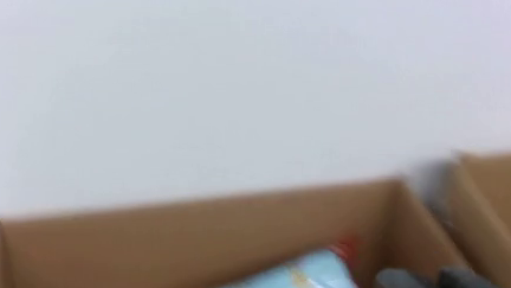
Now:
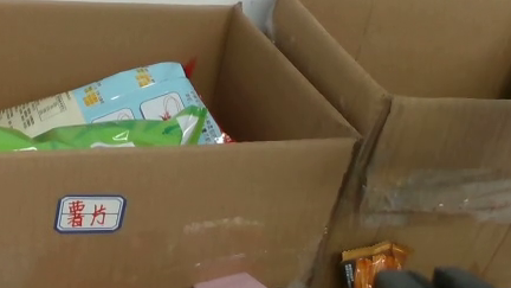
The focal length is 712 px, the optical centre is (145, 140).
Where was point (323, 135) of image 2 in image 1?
out of view
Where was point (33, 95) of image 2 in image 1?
[183, 287]
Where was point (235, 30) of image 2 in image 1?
[398, 203]
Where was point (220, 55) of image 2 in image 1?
[383, 226]
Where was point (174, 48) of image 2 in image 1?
[330, 226]
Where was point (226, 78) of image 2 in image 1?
[392, 252]
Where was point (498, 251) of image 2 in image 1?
out of view
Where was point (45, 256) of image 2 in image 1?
out of view
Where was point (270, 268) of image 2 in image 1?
out of view
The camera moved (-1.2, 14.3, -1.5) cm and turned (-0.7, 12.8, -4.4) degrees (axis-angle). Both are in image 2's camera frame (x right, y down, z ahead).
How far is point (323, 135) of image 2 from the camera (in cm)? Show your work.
Match in image 1: out of view, so can't triangulate
Depth ~ 47.4 cm
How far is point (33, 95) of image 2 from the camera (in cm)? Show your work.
Match in image 1: (183, 287)
Lens distortion: small
Corrected for the turn = (183, 287) rotated by (0.7, -12.8, 4.4) degrees = (12, 276)
Shift in y = 276 - 95 = 181 px
Pixels from centre = 276 - 140 = 136 px
Depth = (focal length * move down - pixels from centre * move ahead) / shift = (712 * 14.3 - 136 * (-1.5)) / 181 = (10181.6 - (-204)) / 181 = 10385.6 / 181 = 57.4 cm
